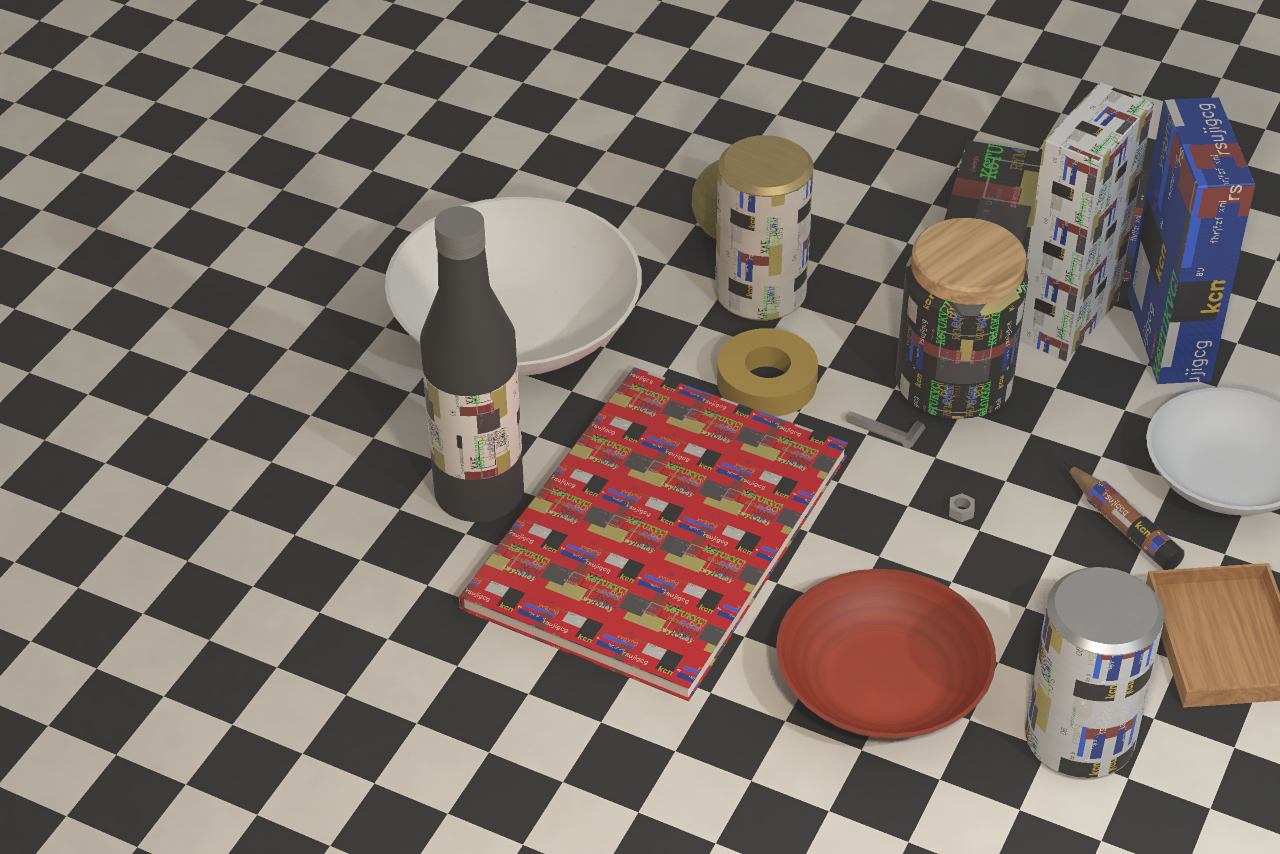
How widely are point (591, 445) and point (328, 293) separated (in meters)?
0.258

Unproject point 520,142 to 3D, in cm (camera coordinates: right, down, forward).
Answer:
(-9.3, -22.2, 186.0)

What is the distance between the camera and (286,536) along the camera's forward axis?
1.563 meters

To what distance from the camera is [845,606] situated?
1499mm

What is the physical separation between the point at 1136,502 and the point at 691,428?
0.300 metres

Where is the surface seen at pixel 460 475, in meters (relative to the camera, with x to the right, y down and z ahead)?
(-0.116, 0.031, 1.542)

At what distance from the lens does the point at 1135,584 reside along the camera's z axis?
1.367m

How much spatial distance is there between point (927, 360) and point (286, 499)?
439 mm

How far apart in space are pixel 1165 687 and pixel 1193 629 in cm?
5.0

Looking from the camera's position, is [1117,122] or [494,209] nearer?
[1117,122]

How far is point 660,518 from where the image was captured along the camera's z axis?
5.100 ft

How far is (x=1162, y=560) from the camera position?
1.528 m

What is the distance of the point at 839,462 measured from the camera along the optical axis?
1606mm

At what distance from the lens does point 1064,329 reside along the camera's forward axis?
1660mm

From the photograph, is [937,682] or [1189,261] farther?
[1189,261]

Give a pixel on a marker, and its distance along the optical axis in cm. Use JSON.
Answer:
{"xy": [1128, 520], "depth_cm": 154.8}

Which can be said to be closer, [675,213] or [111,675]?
[111,675]

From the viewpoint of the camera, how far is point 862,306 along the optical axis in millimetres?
1721
